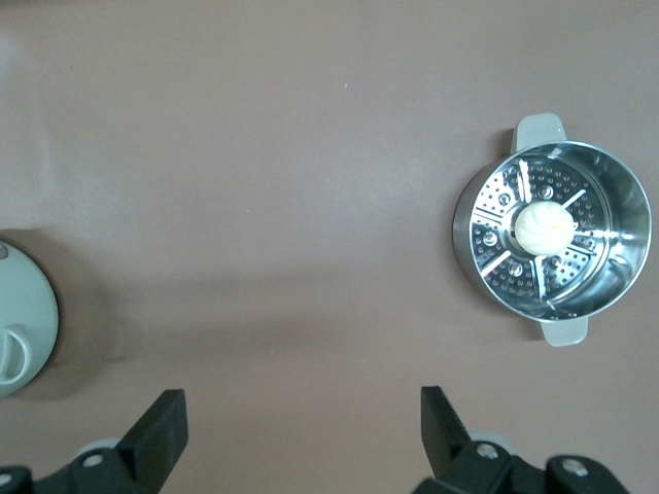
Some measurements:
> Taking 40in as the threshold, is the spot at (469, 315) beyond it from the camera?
no
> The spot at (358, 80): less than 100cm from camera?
yes
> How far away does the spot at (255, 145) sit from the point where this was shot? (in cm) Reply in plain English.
The spot at (255, 145) appears at a camera distance of 58.7cm.
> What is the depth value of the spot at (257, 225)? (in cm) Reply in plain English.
The distance between the lens and the spot at (257, 225) is 59.6cm.
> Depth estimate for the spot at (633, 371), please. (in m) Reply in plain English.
In this image, the depth of the spot at (633, 371) is roughly 0.604m.
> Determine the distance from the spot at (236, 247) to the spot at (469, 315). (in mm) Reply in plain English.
The straight-line distance between the spot at (236, 247) and the spot at (469, 315) is 366mm.
